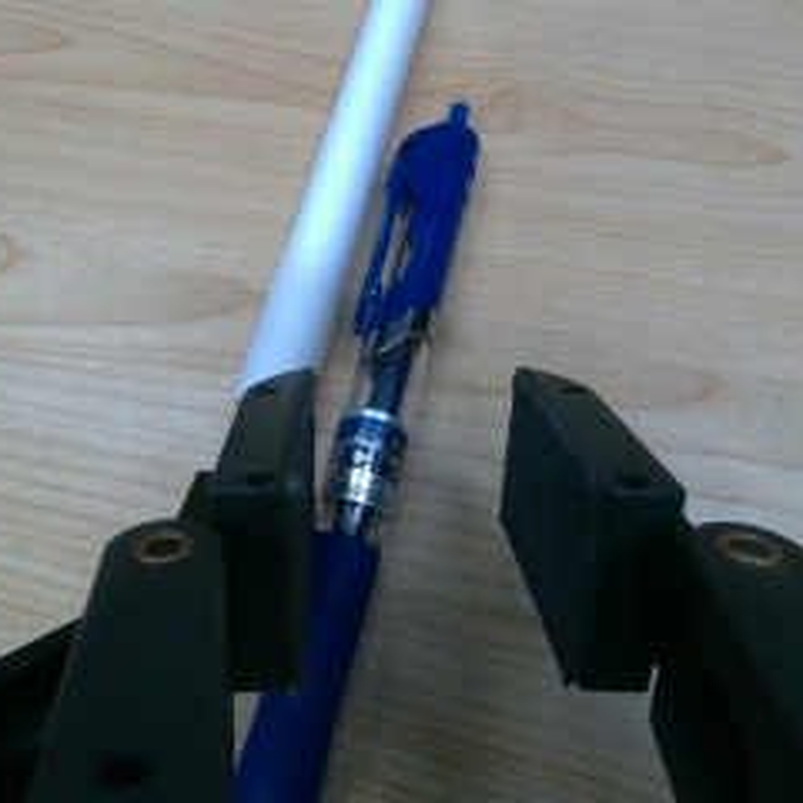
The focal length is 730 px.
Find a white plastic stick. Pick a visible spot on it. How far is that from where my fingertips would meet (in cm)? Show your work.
Where the fingertips would meet: pixel (397, 443), depth ≈ 11.2 cm
White plastic stick: pixel (289, 339), depth ≈ 12.1 cm
Forward = object depth − fingertip depth = 12.1 − 11.2 = 0.9 cm
Right of the fingertips ≈ -1.7 cm
Down from the fingertips ≈ -1.7 cm
Total distance = √(forward² + right² + down²) = √(0.9² + (-1.7)² + (-1.7)²) = 2.6 cm
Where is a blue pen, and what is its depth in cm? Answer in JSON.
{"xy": [433, 168], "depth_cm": 14.0}
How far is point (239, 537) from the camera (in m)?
0.072
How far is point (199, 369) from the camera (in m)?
0.132
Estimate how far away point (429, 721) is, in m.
0.103
